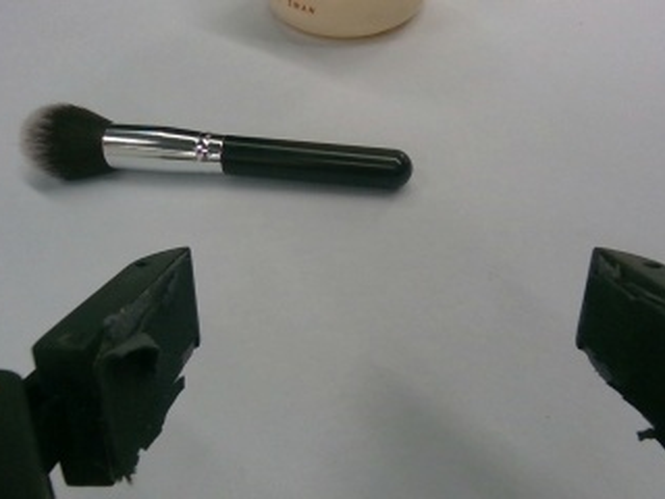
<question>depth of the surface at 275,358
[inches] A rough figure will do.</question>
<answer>6</answer>
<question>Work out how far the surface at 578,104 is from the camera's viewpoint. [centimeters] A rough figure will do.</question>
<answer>23</answer>
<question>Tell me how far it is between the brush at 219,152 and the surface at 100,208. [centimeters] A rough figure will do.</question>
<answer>6</answer>
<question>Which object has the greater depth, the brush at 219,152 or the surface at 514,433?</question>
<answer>brush at 219,152</answer>
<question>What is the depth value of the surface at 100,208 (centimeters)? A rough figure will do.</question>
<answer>19</answer>
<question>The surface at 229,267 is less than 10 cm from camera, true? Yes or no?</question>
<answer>No.</answer>
